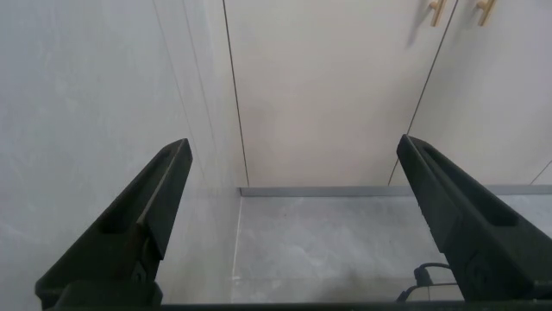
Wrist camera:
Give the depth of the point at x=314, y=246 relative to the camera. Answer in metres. The camera is 0.778 metres from the point at x=314, y=246.
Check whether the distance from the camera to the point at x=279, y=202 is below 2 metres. Yes.
